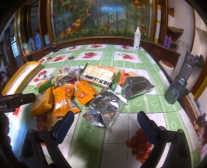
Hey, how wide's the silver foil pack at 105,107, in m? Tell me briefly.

The silver foil pack at 105,107 measures 0.061 meters across.

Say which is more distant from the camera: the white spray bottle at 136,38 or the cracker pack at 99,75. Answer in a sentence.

Of the white spray bottle at 136,38 and the cracker pack at 99,75, the more remote from the camera is the white spray bottle.

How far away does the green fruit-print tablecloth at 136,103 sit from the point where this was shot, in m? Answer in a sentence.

The depth of the green fruit-print tablecloth at 136,103 is 0.182 meters.

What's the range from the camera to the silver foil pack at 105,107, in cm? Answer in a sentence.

The silver foil pack at 105,107 lies at roughly 14.8 centimeters from the camera.

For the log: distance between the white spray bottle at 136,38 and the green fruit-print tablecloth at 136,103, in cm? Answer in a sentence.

From the white spray bottle at 136,38 to the green fruit-print tablecloth at 136,103 it is 47.0 centimeters.

